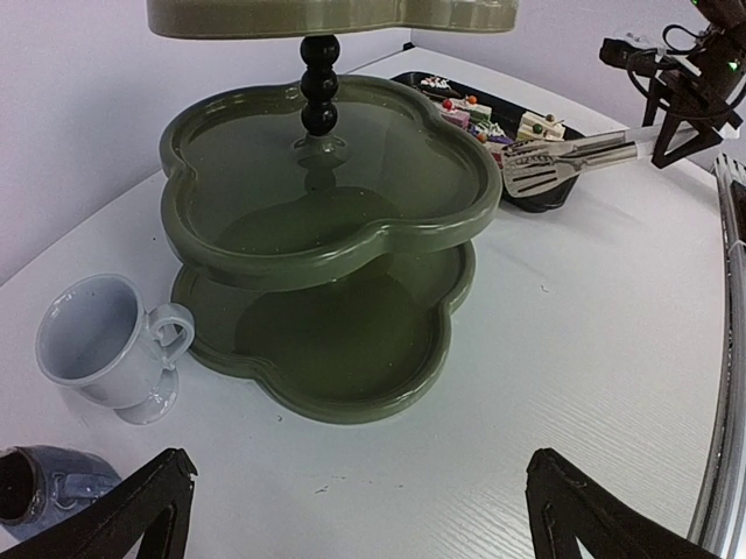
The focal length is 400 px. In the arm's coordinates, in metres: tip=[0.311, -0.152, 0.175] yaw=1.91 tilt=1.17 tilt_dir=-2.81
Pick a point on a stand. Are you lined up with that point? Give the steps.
Stand: at (326, 233)
Where the gripper would land if it went straight down: (361, 531)
Gap right in the image ≈ -0.018 m
Gap up in the image ≈ 0.133 m
Image right, in the arm's axes = (cos(yaw), sin(yaw)) = (cos(1.91), sin(1.91)) = (-0.333, 0.943)
Image up, in the arm's axes = (-sin(yaw), cos(yaw)) = (-0.943, -0.333)
Move = gap right × image right + gap up × image up = -0.018 × (-0.333, 0.943) + 0.133 × (-0.943, -0.333) = (-0.119, -0.061) m
New position = tip + move = (0.311, -0.152) + (-0.119, -0.061) = (0.192, -0.213) m
Distance to move = √((-0.119)² + (-0.061)²) = 0.134 m
Lined up (within 0.02 m)? 0.134 ≥ 0.02, so no
